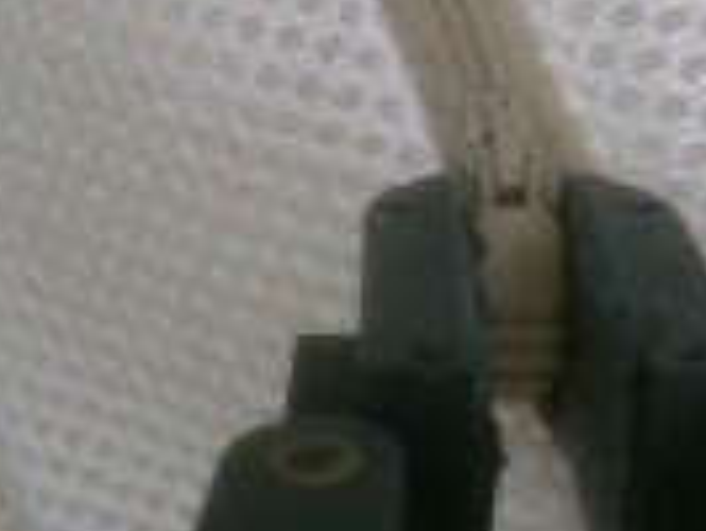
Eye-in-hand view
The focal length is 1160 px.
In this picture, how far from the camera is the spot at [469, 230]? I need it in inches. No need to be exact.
~4 inches.

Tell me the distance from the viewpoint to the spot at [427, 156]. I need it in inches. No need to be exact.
~4 inches.

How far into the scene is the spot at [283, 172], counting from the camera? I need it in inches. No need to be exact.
~4 inches.

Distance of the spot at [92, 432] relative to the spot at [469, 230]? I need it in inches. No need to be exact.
~2 inches.

